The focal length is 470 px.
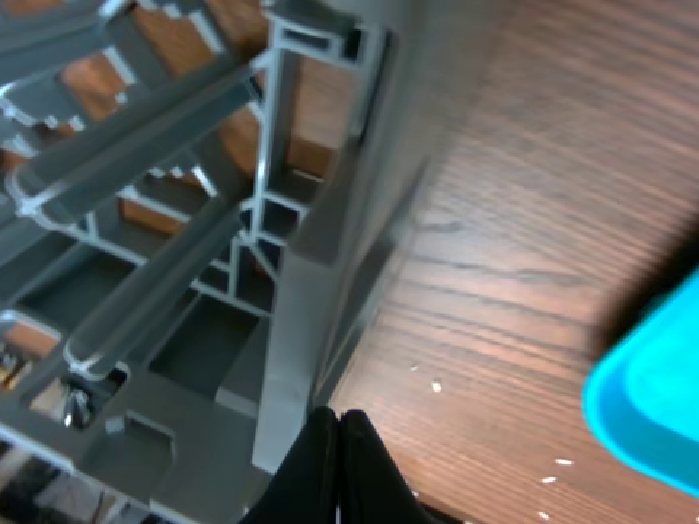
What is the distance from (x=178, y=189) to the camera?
19.6 cm

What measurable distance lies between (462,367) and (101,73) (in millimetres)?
194

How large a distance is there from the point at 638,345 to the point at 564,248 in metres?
0.040

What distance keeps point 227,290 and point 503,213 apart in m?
0.116

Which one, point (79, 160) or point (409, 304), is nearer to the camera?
point (79, 160)

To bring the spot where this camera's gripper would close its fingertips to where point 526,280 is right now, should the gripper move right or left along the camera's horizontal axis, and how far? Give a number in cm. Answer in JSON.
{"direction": "right", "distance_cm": 6.8}

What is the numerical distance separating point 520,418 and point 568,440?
0.079ft

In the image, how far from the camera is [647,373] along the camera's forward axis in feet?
0.588

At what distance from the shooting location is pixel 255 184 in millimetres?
174

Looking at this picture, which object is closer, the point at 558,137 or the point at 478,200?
the point at 558,137

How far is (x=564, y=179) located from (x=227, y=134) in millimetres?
119

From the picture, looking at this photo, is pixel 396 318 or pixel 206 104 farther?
pixel 396 318

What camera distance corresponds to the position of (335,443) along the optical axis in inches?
3.12

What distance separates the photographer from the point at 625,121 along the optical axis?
0.133 metres

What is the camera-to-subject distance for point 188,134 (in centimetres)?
14.4

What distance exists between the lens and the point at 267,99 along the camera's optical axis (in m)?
0.154

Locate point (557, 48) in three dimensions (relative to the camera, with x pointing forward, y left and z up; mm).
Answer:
(128, -56, 57)

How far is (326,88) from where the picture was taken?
155 mm

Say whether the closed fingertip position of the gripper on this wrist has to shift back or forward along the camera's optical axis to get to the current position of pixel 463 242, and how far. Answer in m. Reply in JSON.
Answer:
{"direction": "forward", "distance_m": 0.080}

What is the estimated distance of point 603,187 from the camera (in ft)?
0.479

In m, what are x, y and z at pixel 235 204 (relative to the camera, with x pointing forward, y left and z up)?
(0.185, 0.045, 0.023)

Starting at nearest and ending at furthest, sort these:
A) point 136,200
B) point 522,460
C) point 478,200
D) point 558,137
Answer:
1. point 558,137
2. point 478,200
3. point 136,200
4. point 522,460

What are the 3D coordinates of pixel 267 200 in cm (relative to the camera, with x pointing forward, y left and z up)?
(17.8, 3.1, 2.3)

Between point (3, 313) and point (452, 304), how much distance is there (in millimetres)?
184

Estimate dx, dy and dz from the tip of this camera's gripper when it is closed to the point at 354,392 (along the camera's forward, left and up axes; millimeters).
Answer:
(160, -6, -36)

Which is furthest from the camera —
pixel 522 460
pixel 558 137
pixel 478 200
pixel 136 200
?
pixel 522 460

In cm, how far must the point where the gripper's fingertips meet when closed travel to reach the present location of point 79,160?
9.2
